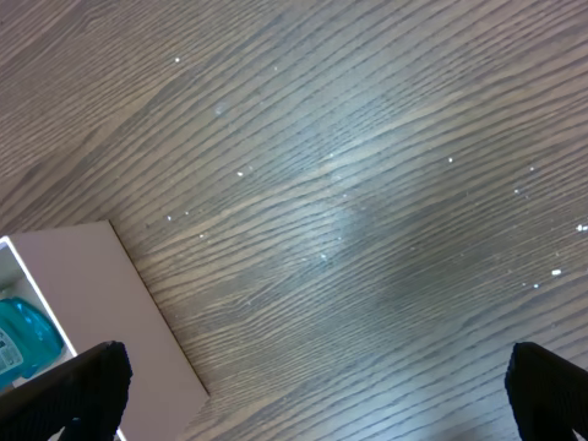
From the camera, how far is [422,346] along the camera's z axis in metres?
0.319

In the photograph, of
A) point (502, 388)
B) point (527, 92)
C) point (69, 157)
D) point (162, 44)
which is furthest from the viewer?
point (69, 157)

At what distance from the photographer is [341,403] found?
1.112ft

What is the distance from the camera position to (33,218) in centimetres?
38.6

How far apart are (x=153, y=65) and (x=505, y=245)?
324 millimetres

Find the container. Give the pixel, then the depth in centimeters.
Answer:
(60, 294), 28.4 centimeters

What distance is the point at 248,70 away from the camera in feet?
1.073

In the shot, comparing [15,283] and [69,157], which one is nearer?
[69,157]

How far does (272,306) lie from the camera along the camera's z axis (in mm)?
343

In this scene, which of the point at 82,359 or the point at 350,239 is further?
the point at 350,239

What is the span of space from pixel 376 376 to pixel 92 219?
0.289 meters

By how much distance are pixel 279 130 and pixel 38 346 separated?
0.292 m

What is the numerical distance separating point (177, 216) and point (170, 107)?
0.308 feet

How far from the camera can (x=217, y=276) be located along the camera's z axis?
13.83 inches

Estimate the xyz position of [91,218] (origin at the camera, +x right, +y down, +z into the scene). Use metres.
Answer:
(-0.186, -0.002, 0.372)

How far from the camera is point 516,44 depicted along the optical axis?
282 mm

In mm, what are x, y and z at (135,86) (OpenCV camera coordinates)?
(-137, -116, 350)

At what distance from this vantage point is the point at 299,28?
1.032ft
